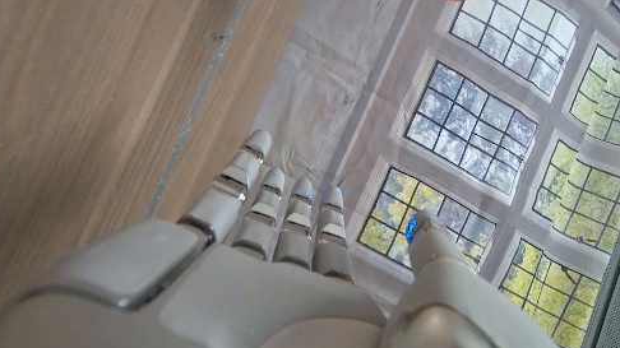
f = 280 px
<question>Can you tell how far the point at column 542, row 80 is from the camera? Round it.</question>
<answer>approx. 63cm</answer>
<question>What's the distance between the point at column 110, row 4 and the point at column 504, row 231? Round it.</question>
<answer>approx. 72cm</answer>
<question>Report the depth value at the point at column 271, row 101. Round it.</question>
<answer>approx. 59cm</answer>
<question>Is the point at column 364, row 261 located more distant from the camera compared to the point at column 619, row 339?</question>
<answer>no</answer>
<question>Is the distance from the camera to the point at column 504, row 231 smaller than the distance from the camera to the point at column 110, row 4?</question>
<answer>no</answer>
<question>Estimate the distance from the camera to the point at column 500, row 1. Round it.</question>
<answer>approx. 63cm</answer>
